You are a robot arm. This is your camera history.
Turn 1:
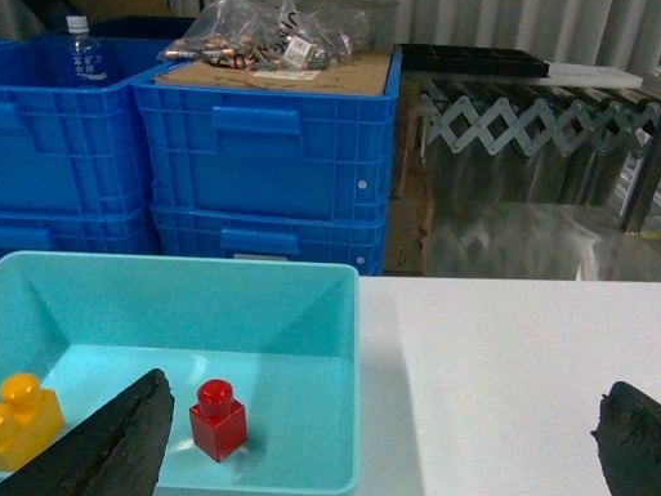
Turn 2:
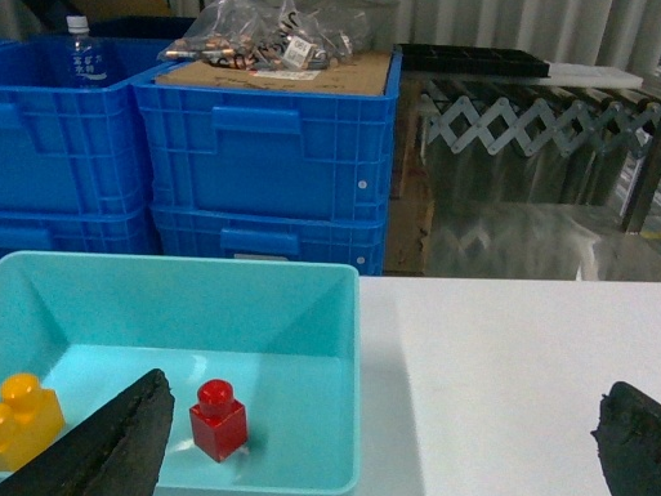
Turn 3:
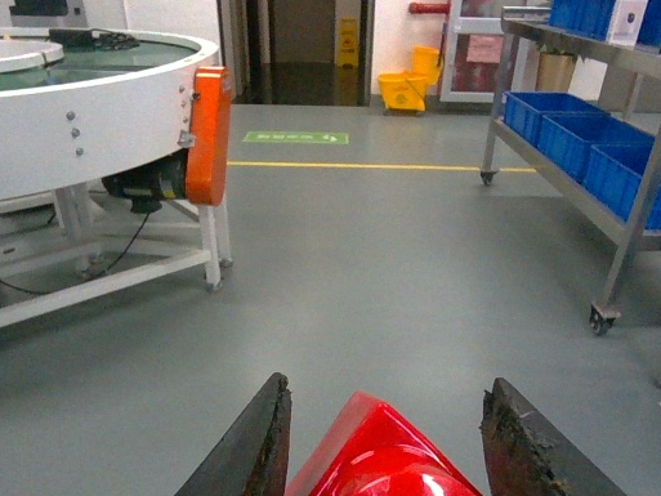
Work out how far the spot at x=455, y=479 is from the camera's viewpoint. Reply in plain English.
Looking through the camera, the spot at x=455, y=479 is about 3.0 inches away.
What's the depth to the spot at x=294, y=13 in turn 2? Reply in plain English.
The distance from the camera to the spot at x=294, y=13 in turn 2 is 31.9 inches.
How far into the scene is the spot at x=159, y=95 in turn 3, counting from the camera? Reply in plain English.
The camera sees the spot at x=159, y=95 in turn 3 at a depth of 59.6 inches.
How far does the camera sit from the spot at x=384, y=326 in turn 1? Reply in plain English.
The estimated depth of the spot at x=384, y=326 in turn 1 from the camera is 21.6 inches.
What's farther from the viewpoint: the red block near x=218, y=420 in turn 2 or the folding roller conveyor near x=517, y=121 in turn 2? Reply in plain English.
Checking the red block near x=218, y=420 in turn 2 against the folding roller conveyor near x=517, y=121 in turn 2, the farther from the camera turns out to be the folding roller conveyor.
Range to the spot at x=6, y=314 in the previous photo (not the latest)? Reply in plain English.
The camera sees the spot at x=6, y=314 in the previous photo (not the latest) at a depth of 17.5 inches.
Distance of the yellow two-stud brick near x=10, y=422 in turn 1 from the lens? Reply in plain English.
The yellow two-stud brick near x=10, y=422 in turn 1 lies at roughly 13.5 inches from the camera.
